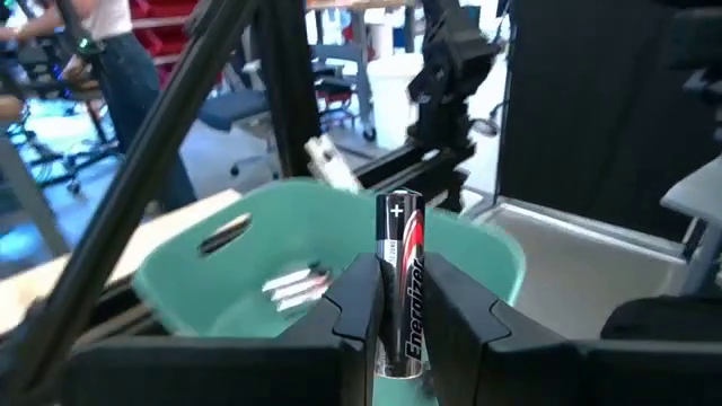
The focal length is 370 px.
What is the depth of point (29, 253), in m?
1.748
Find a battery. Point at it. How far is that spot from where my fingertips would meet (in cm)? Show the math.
Where the fingertips would meet: pixel (398, 270), depth ≈ 11.0 cm
Battery: pixel (399, 204), depth ≈ 9.9 cm
Forward = object depth − fingertip depth = 9.9 − 11.0 = -1.1 cm
Right of the fingertips ≈ -0.1 cm
Down from the fingertips ≈ -2.0 cm
Total distance = √(forward² + right² + down²) = √((-1.1)² + (-0.1)² + (-2.0)²) = 2.3 cm
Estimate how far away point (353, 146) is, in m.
2.589
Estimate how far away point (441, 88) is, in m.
0.436
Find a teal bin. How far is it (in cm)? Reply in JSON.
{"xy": [311, 226], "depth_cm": 30.3}
